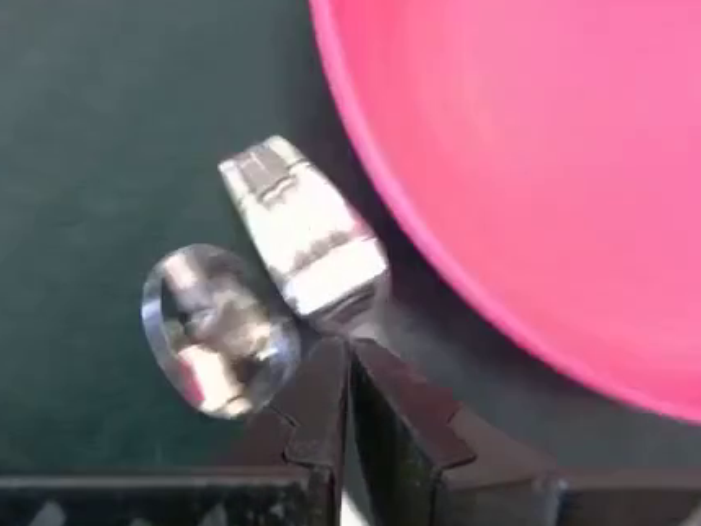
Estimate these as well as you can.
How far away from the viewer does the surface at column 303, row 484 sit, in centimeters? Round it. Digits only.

3

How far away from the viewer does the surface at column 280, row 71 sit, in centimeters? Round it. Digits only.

17

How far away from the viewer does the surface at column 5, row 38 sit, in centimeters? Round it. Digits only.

15

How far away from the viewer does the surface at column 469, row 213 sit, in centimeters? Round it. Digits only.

17

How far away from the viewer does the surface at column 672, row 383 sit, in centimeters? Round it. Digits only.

16

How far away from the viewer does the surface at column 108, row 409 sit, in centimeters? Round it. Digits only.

15

